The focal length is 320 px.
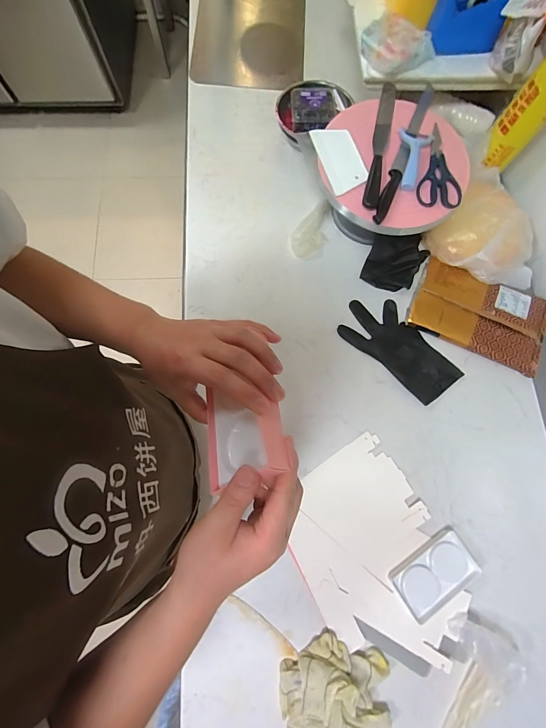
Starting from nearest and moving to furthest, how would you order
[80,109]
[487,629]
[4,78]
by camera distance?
[487,629], [4,78], [80,109]

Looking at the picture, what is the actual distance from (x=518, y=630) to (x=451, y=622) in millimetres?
122

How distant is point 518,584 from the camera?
1.896 feet

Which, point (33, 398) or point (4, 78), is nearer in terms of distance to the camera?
point (33, 398)

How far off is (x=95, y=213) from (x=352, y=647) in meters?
2.099

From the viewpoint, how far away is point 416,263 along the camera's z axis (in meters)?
0.721

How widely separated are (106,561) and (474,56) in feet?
3.528

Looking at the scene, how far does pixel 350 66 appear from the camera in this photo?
0.864 m

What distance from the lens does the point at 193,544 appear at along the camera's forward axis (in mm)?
267

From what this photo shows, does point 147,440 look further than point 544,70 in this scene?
No

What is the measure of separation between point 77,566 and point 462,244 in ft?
2.570

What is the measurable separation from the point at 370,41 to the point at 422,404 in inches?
28.13

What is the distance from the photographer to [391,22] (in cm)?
65.5

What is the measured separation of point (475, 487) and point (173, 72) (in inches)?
105.31

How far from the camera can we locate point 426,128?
644mm

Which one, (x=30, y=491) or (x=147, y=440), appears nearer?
(x=30, y=491)

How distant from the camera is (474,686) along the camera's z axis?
51.8 cm

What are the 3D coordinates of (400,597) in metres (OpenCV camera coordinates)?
(0.219, 0.402, 0.558)

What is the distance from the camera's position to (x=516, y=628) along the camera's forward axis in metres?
0.563

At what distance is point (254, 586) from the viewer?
568 millimetres

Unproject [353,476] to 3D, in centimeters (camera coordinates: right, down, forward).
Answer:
(15.5, 21.5, 62.0)

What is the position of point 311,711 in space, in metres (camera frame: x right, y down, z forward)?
(0.060, 0.535, 0.498)

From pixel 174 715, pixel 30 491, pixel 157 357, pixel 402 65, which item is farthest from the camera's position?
pixel 174 715
